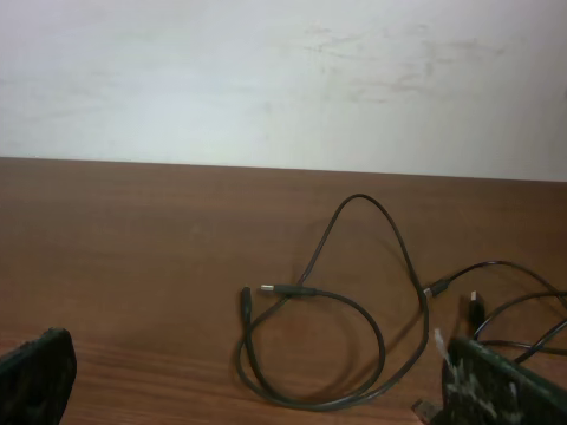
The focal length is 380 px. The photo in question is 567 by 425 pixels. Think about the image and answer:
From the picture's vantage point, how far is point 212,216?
49.8 cm

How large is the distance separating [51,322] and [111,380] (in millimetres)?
93

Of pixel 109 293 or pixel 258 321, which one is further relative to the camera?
pixel 109 293

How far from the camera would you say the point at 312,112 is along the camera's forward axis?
0.593 meters

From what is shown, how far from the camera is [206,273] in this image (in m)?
0.394

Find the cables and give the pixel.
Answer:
(360, 319)

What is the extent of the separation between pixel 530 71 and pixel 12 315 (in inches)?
26.84

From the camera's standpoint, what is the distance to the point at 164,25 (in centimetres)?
54.7

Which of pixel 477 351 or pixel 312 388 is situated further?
pixel 312 388

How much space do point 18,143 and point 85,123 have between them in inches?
5.72

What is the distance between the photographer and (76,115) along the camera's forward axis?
0.622 meters

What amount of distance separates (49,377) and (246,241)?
0.366m

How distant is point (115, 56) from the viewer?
57.2 cm

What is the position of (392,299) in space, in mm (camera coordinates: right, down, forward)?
(102, 82, 366)

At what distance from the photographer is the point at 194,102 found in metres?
0.598

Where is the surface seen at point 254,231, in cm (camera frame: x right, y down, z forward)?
(-3.6, 2.4, 46.5)

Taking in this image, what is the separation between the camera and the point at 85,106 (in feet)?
2.014

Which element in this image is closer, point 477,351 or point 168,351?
point 477,351
